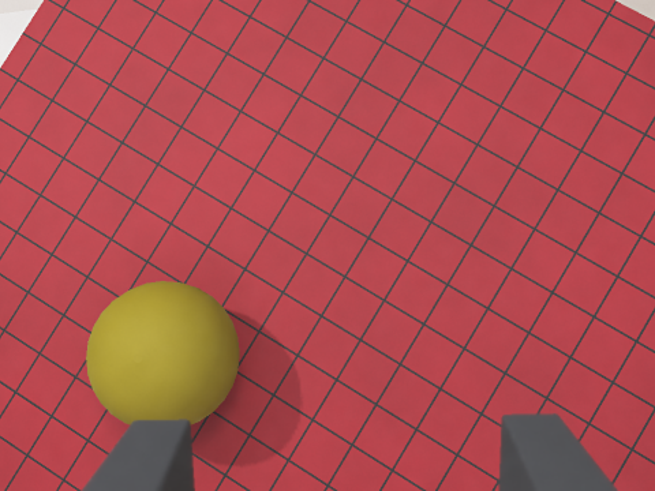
<question>Let me check the distance from the ball located at (163, 353) to pixel (324, 345). No need to be exact.</question>
<answer>approximately 88 mm</answer>
<question>Let me check the distance from pixel (468, 344) to pixel (616, 412). No need to be exact.</question>
<answer>approximately 75 mm</answer>
<question>Let me check the distance from pixel (519, 340) to pixel (380, 169). No need to be exact.</question>
<answer>approximately 107 mm</answer>
<question>Let me check the distance from pixel (616, 145) to pixel (643, 74). No need to be exact.</question>
<answer>approximately 38 mm</answer>
<question>Which has the larger depth value, the ball located at (163, 353) or pixel (380, 169)?</question>
<answer>pixel (380, 169)</answer>
<question>Give me the depth of pixel (468, 344). No need to be exact.</question>
<answer>approximately 356 mm</answer>
<question>How far into the scene is pixel (616, 412), counting from the camera? No need to be exact.</question>
<answer>approximately 345 mm</answer>
<question>What's the z-distance of pixel (616, 145) from the camera? No need to be exact.</question>
<answer>approximately 358 mm</answer>
